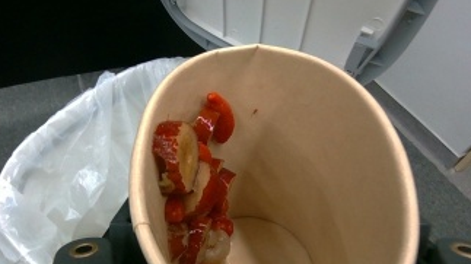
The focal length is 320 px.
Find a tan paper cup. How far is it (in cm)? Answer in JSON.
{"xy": [298, 177], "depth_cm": 14.1}
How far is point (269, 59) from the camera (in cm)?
10.5
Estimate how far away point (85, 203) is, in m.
0.25
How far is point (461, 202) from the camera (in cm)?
130.5
